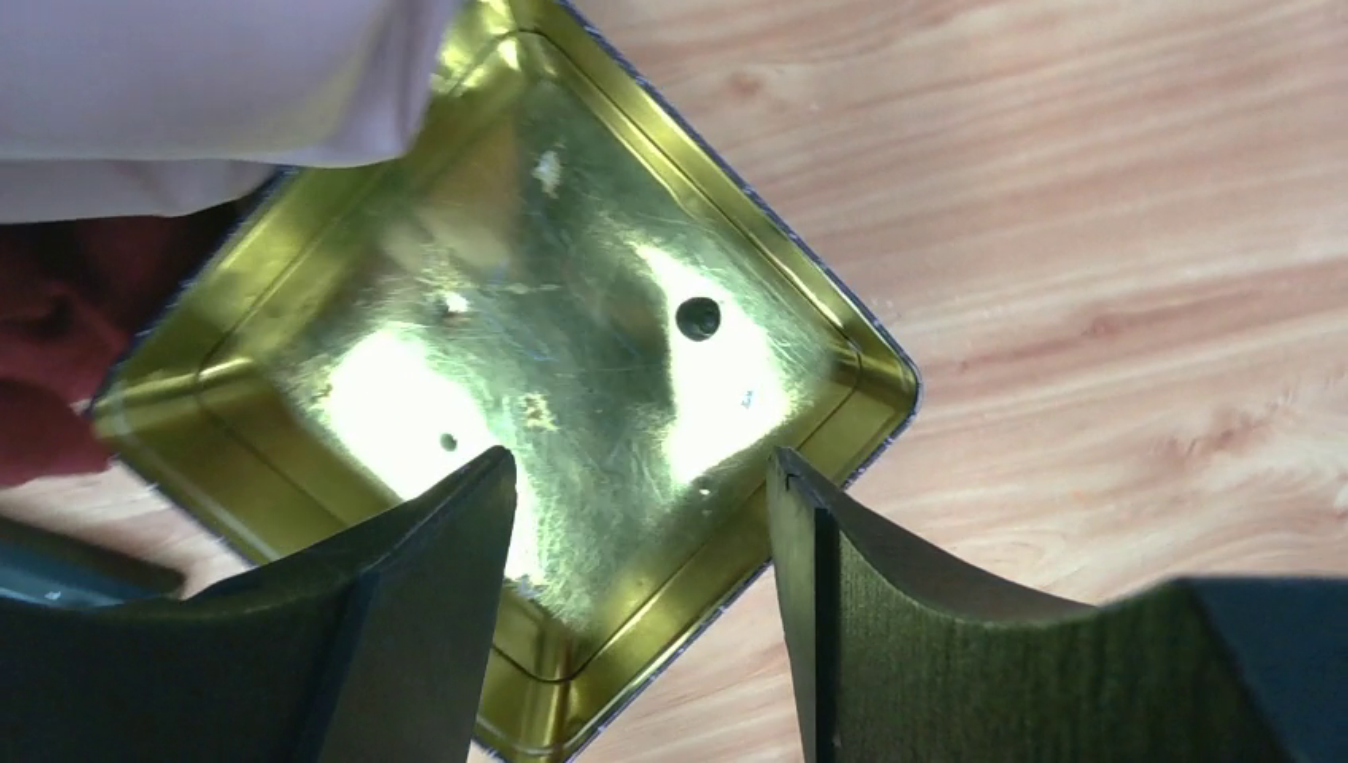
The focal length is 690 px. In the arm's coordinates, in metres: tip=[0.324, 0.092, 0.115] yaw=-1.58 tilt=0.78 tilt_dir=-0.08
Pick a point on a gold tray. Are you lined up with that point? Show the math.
Gold tray: pixel (536, 290)
Going straight down, the gripper lands at: (635, 407)
Offset right in the picture: about -0.033 m
Offset up in the picture: about 0.042 m
Picture right, in the arm's axes = (cos(yaw), sin(yaw)) = (cos(-1.58), sin(-1.58)) = (-0.009, -1.000)
Picture up, in the arm's axes = (-sin(yaw), cos(yaw)) = (1.000, -0.009)
Move = offset right * picture right + offset up * picture up = -0.033 * (-0.009, -1.000) + 0.042 * (1.000, -0.009) = (0.042, 0.033) m
Goal = tip + move = (0.324, 0.092) + (0.042, 0.033) = (0.366, 0.125) m
Length of the move = sqrt(0.042^2 + 0.033^2) = 0.053 m
Lined up (within 0.02 m)? 0.053 >= 0.02, so no
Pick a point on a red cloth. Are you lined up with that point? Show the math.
Red cloth: pixel (91, 271)
Going straight down, the gripper lands at: (635, 407)
Offset right in the picture: about -0.144 m
Offset up in the picture: about 0.045 m
Picture right, in the arm's axes = (cos(yaw), sin(yaw)) = (cos(-1.58), sin(-1.58)) = (-0.009, -1.000)
Picture up, in the arm's axes = (-sin(yaw), cos(yaw)) = (1.000, -0.009)
Move = offset right * picture right + offset up * picture up = -0.144 * (-0.009, -1.000) + 0.045 * (1.000, -0.009) = (0.046, 0.144) m
Goal = tip + move = (0.324, 0.092) + (0.046, 0.144) = (0.370, 0.236) m
Length of the move = sqrt(0.046^2 + 0.144^2) = 0.151 m
Lined up (within 0.02 m)? 0.151 >= 0.02, so no
